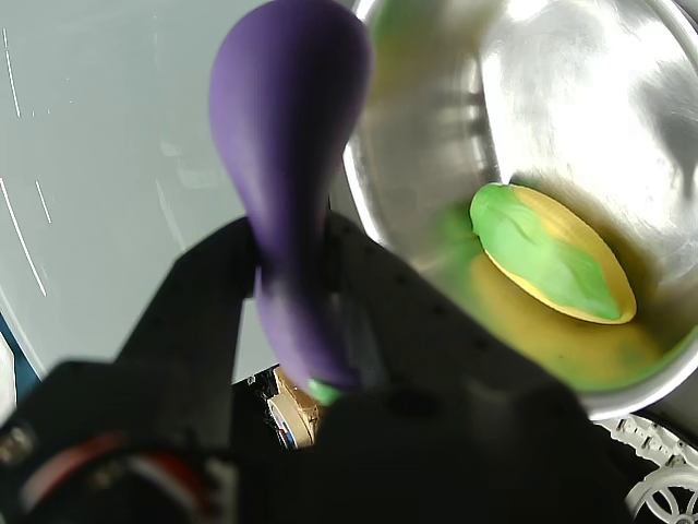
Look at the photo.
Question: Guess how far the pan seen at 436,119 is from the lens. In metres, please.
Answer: 0.265 m from the camera.

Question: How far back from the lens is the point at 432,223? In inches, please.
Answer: Around 10.9 in.

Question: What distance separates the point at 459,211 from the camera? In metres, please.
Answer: 0.280 m or so.

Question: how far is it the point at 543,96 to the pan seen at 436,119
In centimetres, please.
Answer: About 6.7 cm apart.

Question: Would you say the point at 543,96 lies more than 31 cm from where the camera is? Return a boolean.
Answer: False

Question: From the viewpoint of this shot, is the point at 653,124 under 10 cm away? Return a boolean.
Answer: False

